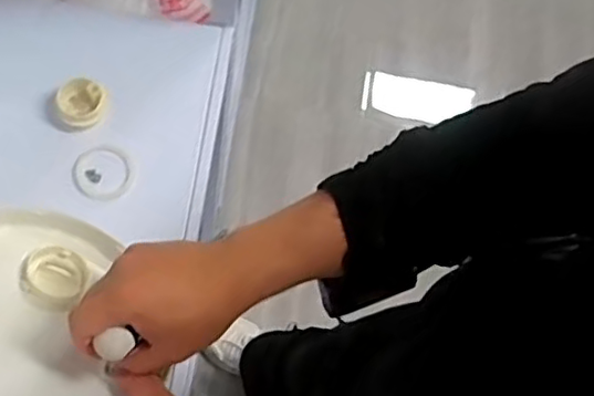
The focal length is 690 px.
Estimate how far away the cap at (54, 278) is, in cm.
57.3
